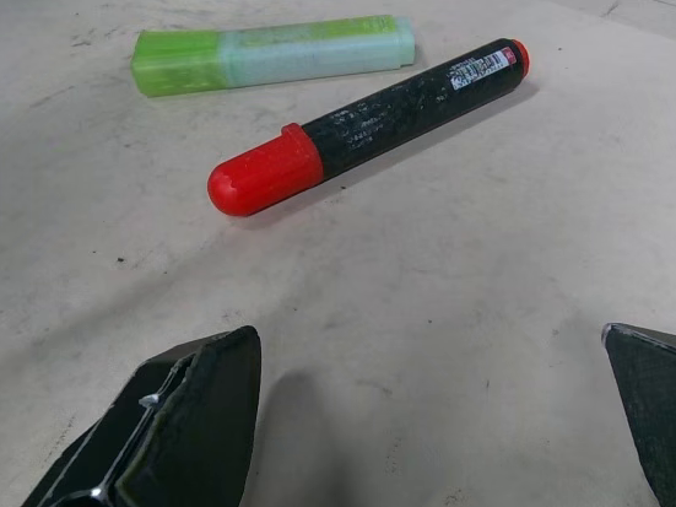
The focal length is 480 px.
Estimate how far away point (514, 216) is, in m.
0.14
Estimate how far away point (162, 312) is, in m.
0.12
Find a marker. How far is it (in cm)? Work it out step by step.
Position in the image: (315, 151)
Edge pixels: (358, 101), (381, 152)
Size in pixels = √((381 − 358)² + (152 − 101)²) = 56 px
True size ≈ 1.7 cm
Depth = focal length × true size / size in pixels = 480 × 1.7 / 56 = 14.6 cm
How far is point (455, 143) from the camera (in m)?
0.16
